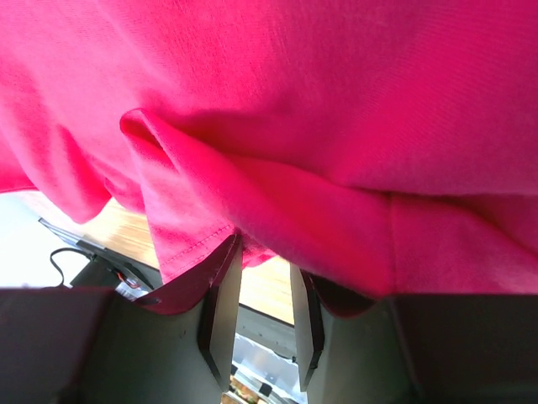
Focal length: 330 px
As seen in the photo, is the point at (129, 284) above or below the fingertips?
below
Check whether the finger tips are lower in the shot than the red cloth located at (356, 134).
yes
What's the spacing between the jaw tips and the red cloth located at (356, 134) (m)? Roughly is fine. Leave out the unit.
0.08
